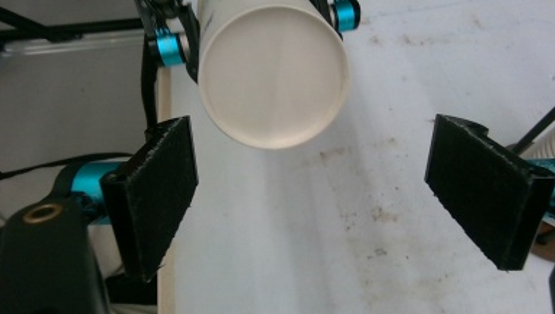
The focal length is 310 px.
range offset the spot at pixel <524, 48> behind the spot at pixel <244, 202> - 77 mm
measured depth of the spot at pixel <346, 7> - 155 mm
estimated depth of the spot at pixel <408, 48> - 358 mm
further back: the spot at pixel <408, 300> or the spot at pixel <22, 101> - the spot at pixel <22, 101>
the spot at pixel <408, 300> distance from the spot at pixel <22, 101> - 1424 mm
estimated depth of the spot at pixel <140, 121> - 1094 mm
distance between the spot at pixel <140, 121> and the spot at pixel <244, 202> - 947 mm
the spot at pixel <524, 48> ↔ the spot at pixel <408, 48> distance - 133 mm
